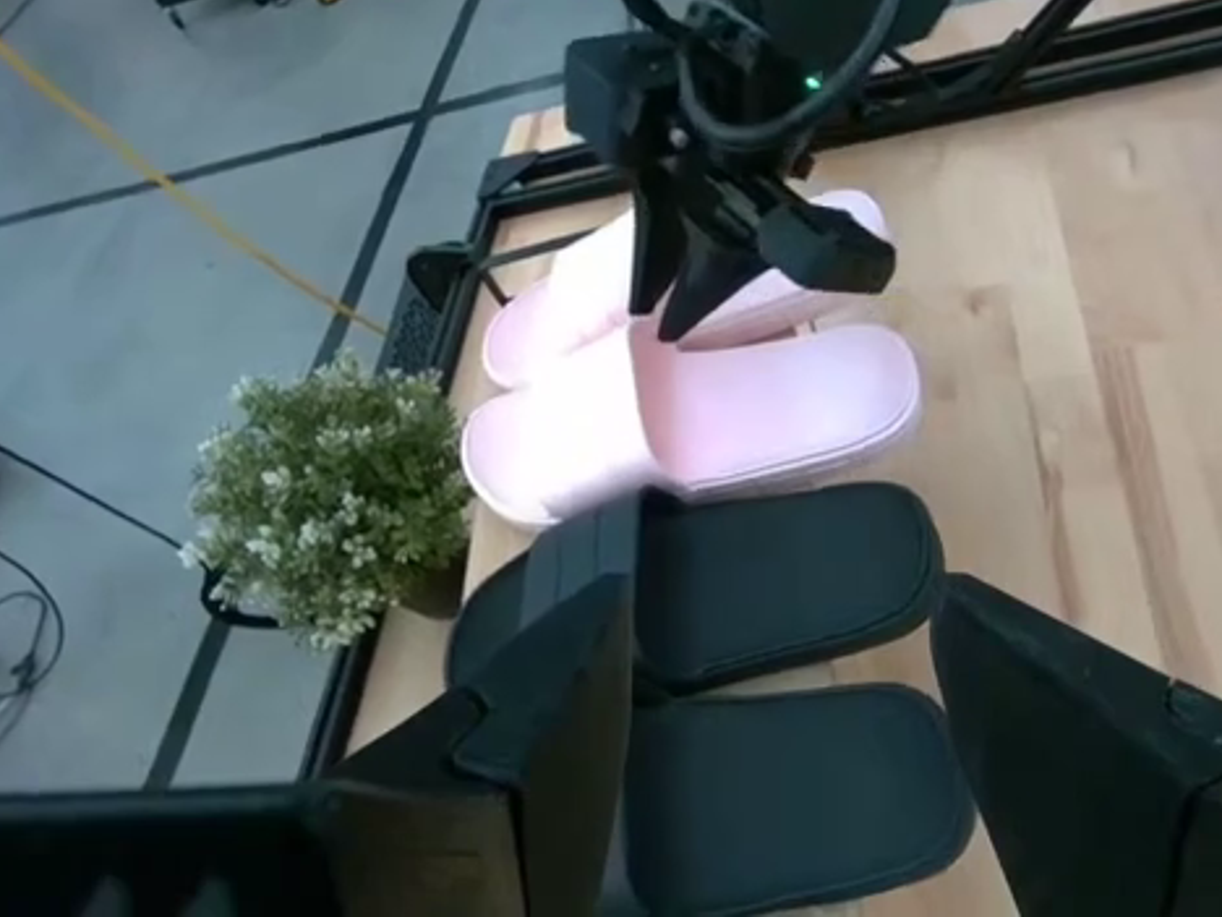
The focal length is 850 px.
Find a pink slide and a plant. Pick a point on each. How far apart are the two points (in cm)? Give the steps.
Pink slide: pixel (711, 424), depth ≈ 43.7 cm
Plant: pixel (327, 484), depth ≈ 48.0 cm
Gap across the image ≈ 22.1 cm
Depth gap = 48.0 − 43.7 = 4.3 cm
Total distance = √(gap across the image² + depth gap²) = √(22.1² + 4.3²) = 22.5 cm
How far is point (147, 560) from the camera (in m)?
2.04
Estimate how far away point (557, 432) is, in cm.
43.7
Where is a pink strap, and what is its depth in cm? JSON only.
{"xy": [596, 461], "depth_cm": 41.6}
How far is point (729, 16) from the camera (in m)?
0.33
